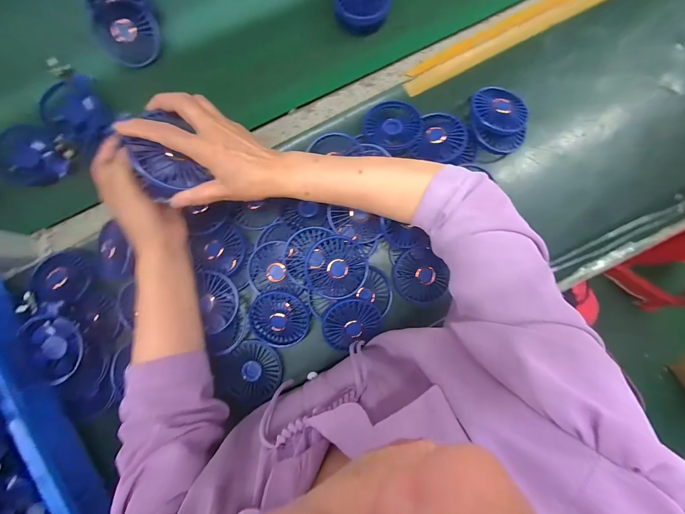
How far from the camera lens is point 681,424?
3.651ft

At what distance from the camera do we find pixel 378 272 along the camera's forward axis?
45.6cm

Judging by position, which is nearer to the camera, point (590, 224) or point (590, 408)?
point (590, 408)

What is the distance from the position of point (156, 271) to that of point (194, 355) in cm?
11.1

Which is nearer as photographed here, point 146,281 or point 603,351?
point 603,351

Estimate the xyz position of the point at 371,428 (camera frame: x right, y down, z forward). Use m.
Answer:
(0.020, 0.115, 0.201)

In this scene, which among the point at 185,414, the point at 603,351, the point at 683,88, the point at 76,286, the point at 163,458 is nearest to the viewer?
the point at 603,351

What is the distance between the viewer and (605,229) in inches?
17.74

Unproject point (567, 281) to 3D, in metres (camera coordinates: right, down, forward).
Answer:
(0.344, 0.038, 0.458)

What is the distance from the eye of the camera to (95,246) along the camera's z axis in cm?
42.9

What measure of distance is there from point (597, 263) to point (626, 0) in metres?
0.41

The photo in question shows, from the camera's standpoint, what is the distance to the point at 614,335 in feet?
4.08

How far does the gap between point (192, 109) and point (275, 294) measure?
243 mm

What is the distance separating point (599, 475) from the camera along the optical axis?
14.8 centimetres

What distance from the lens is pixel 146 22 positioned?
0.45 m

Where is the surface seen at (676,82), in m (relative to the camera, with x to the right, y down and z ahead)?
(0.528, -0.275, 0.473)

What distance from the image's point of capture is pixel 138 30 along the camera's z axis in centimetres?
44.9

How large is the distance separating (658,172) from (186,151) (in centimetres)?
65.0

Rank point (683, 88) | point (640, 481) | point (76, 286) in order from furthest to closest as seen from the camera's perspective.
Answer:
1. point (683, 88)
2. point (76, 286)
3. point (640, 481)

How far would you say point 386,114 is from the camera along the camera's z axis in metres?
0.46

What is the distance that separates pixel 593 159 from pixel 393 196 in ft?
1.19

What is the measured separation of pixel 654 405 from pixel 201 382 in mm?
1634

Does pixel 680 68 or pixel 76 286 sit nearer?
pixel 76 286
